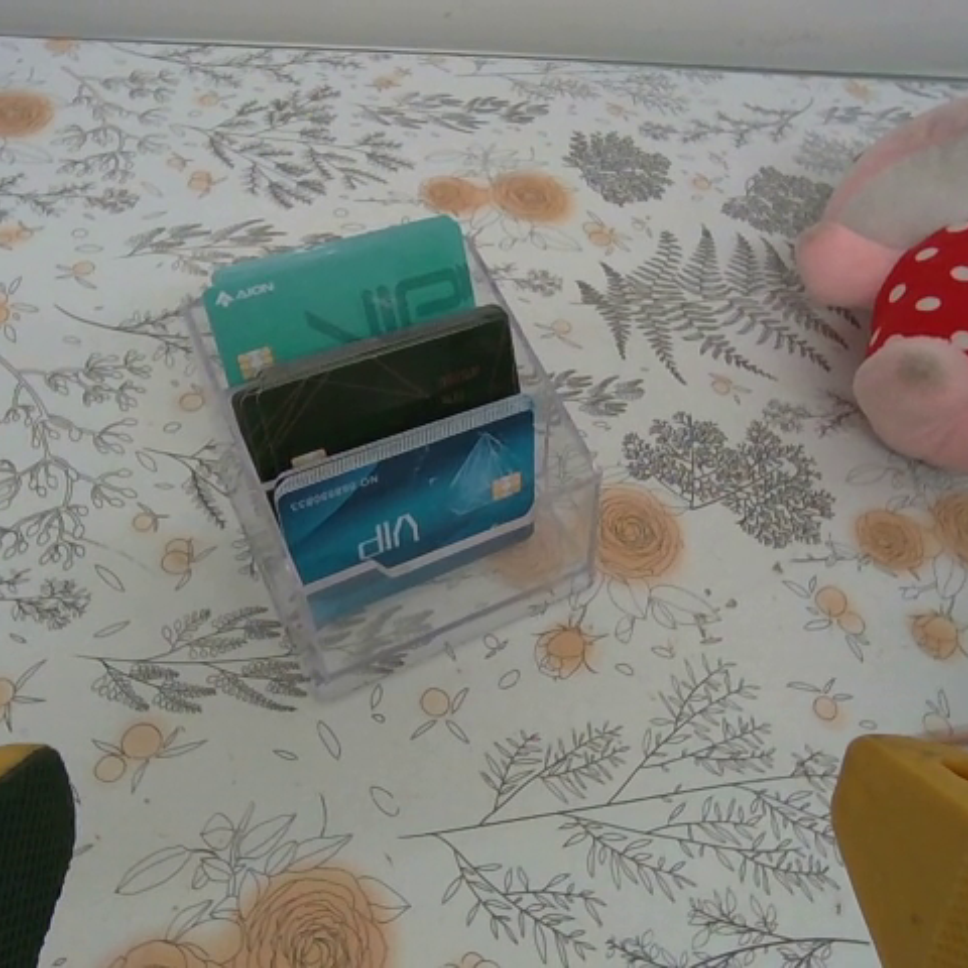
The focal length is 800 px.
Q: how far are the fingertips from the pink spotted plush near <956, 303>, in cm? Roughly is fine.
30

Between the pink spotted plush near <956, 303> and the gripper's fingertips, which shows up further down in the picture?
the gripper's fingertips

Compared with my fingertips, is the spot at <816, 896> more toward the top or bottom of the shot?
bottom

